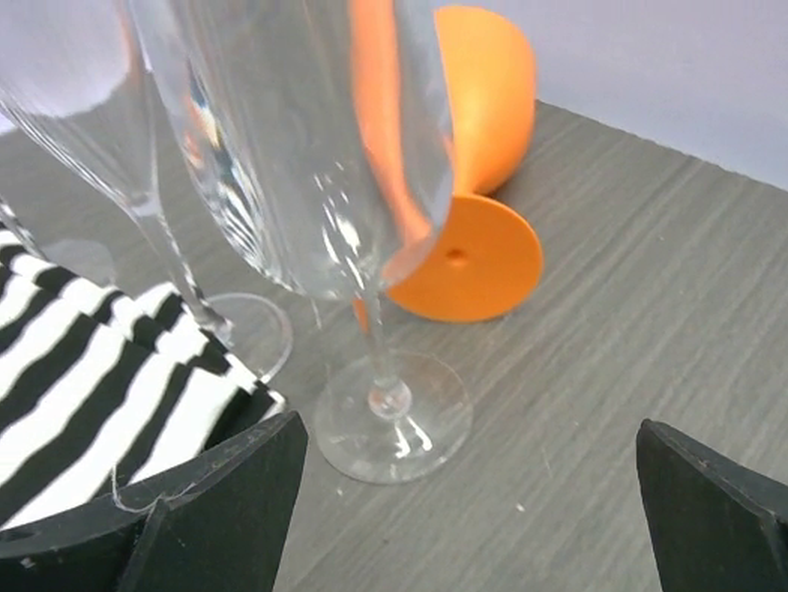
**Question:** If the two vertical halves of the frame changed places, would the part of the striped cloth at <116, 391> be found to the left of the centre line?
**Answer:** no

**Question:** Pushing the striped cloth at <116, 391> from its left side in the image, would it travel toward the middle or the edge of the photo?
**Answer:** the middle

